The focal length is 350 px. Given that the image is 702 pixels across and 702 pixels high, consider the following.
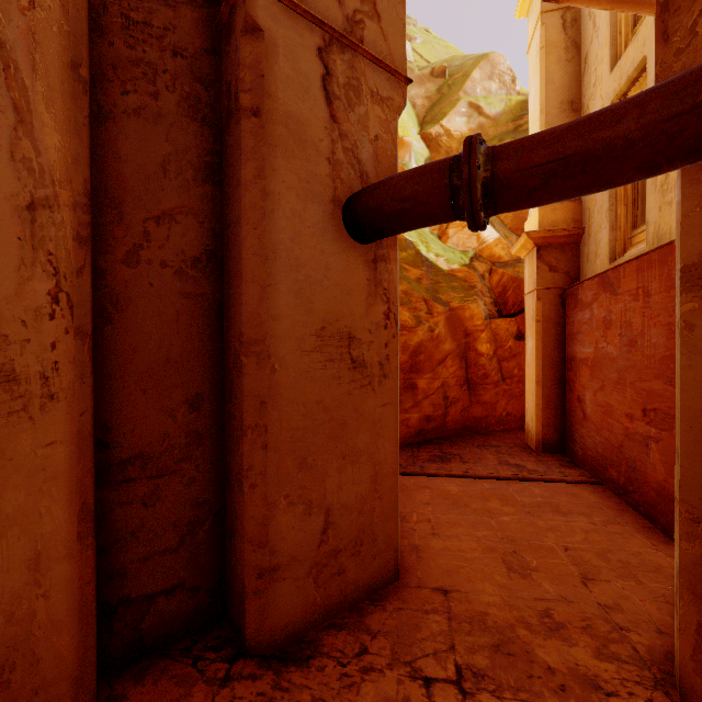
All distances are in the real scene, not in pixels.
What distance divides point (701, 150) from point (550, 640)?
156 inches

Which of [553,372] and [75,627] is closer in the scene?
[75,627]

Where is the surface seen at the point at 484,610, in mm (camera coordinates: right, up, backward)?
(1359, -2644, -3578)

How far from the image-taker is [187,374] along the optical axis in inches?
127

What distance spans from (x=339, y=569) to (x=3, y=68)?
470 centimetres

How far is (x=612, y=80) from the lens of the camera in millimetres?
7027

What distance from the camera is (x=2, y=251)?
224cm

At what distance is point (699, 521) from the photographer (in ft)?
8.35

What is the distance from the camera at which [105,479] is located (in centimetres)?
287

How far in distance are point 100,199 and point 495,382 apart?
36.1 feet

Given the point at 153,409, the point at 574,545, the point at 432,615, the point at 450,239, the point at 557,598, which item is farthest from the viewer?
the point at 450,239

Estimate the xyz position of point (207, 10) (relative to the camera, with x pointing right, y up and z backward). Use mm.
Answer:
(-1358, 3231, -3330)

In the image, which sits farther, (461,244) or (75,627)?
(461,244)

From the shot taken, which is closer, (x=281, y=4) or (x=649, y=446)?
(x=281, y=4)

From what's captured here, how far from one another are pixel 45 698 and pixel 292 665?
5.60 feet

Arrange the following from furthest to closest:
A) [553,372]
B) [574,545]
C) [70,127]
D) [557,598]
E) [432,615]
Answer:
[553,372] → [574,545] → [557,598] → [432,615] → [70,127]

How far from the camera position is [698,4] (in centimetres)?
253

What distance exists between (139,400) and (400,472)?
18.7ft

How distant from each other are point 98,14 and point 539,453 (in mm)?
10443

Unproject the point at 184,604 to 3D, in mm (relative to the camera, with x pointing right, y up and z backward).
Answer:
(-1532, -2341, -3236)

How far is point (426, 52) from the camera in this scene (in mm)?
27203

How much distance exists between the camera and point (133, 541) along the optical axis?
118 inches

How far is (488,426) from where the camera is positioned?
1123cm
